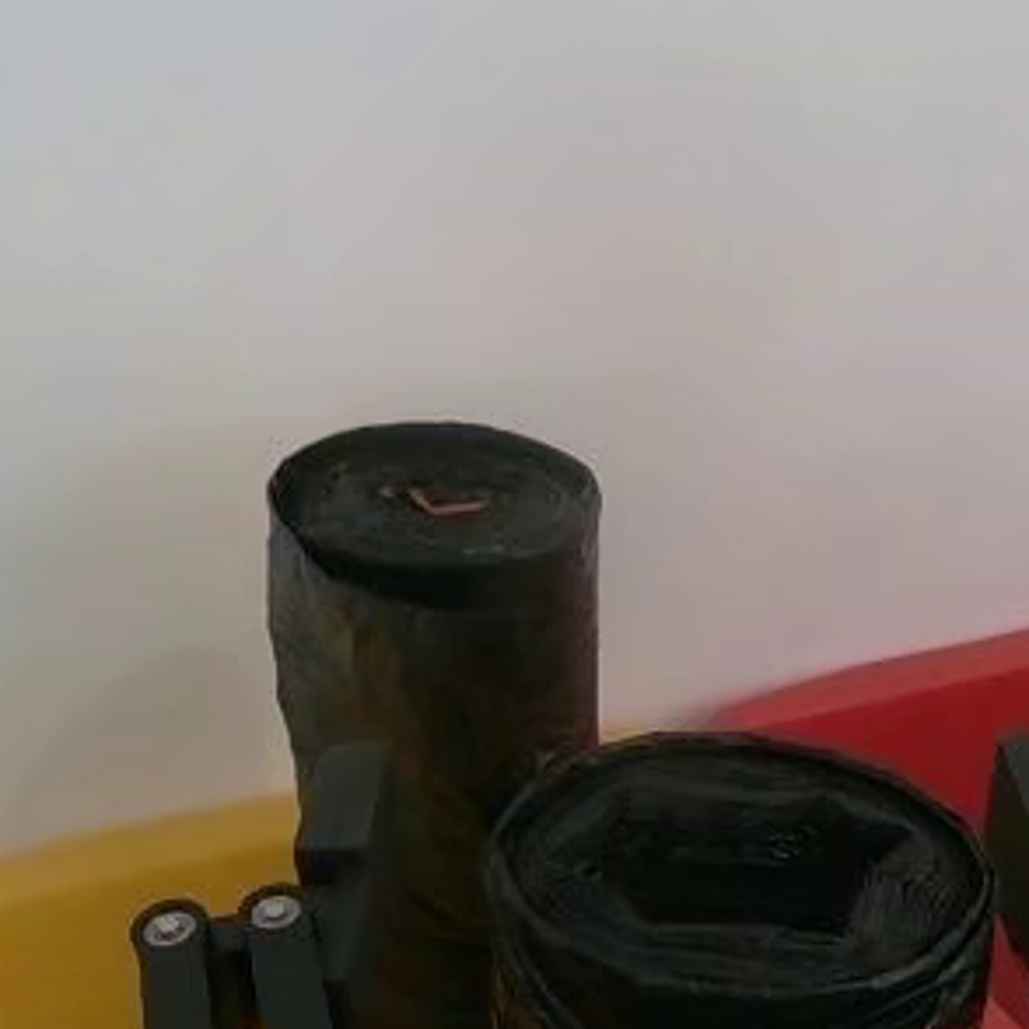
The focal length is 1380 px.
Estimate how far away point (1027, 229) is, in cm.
31.2
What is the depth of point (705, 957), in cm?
14.3
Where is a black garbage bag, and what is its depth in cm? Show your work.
Location: (715, 904)
Endpoints: (495, 914), (992, 910)
Size in the image = sqrt((992 - 495)^2 + (914 - 910)^2) = 497 px
Physical size: about 5.3 cm
Distance from the camera = focal length * physical size / size in the image = 1380 * 5.3 / 497 = 14.7 cm
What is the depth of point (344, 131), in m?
0.245
